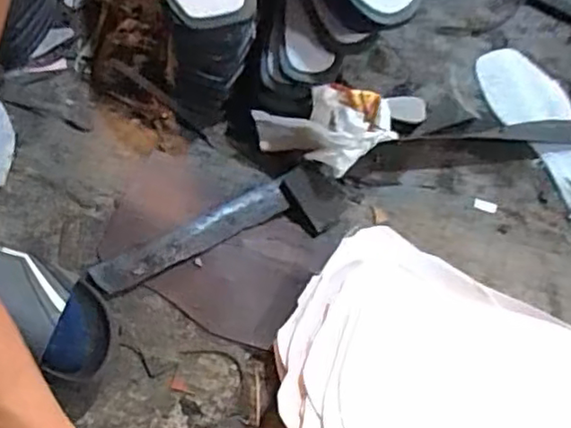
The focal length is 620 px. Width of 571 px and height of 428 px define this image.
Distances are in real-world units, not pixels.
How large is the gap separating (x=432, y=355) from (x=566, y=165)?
0.339 meters

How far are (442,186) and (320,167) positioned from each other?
158mm

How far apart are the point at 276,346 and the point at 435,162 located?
328 millimetres

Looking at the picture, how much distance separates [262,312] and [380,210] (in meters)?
0.207

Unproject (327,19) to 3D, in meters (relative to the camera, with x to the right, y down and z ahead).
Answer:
(0.037, -0.202, 0.717)

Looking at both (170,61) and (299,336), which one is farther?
(170,61)

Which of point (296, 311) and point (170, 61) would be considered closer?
point (296, 311)

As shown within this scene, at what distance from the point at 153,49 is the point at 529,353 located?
21.17 inches

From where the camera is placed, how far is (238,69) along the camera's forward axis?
0.733m

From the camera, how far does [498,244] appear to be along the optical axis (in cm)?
75.1

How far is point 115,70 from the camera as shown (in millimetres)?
762

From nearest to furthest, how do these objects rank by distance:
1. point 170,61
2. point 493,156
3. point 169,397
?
point 169,397, point 170,61, point 493,156

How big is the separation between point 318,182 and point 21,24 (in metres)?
0.389

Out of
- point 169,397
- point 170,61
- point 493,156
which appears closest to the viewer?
point 169,397

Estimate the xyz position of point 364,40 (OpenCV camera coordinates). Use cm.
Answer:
(7.5, -17.4, 70.3)

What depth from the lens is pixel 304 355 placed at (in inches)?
22.79

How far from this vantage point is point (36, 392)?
14.28 inches

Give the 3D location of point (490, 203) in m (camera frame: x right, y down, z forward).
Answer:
(0.231, -0.005, 0.781)

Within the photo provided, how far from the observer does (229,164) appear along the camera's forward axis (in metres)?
0.729

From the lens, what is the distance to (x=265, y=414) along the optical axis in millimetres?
581

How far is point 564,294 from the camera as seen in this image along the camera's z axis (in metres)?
0.712

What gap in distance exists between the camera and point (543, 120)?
2.718 ft

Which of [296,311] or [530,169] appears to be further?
[530,169]
